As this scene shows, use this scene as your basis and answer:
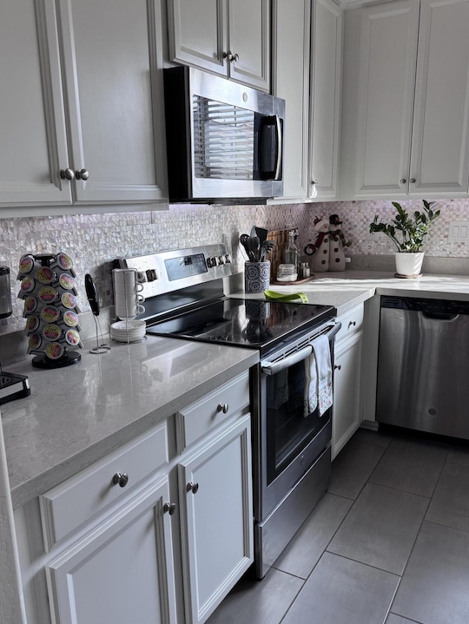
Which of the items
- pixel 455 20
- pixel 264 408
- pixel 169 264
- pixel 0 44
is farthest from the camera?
pixel 455 20

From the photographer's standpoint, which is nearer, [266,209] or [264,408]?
[264,408]

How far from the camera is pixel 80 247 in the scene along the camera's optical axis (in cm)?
182

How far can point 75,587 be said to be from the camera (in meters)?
1.09

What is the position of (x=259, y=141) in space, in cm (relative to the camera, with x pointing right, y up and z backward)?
(10, 69, -212)

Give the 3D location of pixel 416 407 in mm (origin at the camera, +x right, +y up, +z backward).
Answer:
(1024, -539, -2944)

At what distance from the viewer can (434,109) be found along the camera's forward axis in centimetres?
292

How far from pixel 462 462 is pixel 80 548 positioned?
7.51 feet

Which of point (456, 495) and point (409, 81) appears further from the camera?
point (409, 81)

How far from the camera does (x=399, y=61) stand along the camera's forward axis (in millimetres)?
2959

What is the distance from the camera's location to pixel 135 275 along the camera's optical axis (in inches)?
72.9

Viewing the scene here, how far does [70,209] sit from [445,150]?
2285 mm

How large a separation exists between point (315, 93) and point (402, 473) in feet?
6.65

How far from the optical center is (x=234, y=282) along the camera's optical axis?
2.71 meters

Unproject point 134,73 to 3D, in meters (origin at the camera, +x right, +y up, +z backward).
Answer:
(-0.30, 0.72, -1.56)

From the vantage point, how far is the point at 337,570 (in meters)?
1.97

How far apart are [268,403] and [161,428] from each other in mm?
564

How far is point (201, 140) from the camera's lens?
1.76m

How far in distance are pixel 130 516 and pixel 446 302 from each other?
2109 millimetres

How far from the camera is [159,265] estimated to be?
6.96 ft

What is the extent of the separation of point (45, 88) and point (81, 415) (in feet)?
2.67

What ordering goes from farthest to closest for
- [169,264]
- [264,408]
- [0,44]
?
[169,264] → [264,408] → [0,44]

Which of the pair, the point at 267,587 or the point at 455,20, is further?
the point at 455,20
